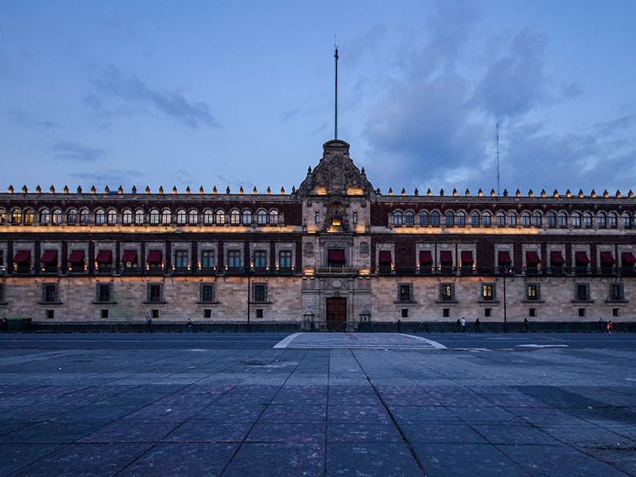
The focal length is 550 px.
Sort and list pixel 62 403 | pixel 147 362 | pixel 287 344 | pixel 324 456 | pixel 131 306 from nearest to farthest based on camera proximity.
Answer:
pixel 324 456
pixel 62 403
pixel 147 362
pixel 287 344
pixel 131 306

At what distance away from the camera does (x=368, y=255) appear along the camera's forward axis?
55128 millimetres

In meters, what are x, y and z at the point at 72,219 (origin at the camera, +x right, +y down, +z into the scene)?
(-24.59, -1.86, 55.91)

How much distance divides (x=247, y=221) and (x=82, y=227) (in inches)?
644

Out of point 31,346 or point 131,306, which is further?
point 131,306

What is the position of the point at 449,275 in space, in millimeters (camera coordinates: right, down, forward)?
(13167, 3687, 54899)

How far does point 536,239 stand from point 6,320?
51.0 meters

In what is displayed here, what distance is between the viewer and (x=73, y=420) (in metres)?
9.29

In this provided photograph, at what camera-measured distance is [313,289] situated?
54.5m

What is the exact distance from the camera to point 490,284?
55.2 metres

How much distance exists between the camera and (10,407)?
10551mm

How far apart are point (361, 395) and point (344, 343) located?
18.6 m

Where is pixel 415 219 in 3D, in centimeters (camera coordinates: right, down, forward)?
(1005, -190, 5614)

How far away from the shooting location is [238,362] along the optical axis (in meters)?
19.2

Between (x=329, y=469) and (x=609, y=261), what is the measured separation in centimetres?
5680

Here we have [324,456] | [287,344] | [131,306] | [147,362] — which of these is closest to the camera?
[324,456]

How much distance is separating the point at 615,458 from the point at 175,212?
52457 millimetres

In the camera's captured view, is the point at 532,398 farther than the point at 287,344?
No

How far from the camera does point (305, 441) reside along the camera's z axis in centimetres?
779

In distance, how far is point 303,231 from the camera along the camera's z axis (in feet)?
182

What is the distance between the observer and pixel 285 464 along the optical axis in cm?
665

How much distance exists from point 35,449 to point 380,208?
50162 millimetres

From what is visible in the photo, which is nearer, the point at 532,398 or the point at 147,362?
the point at 532,398
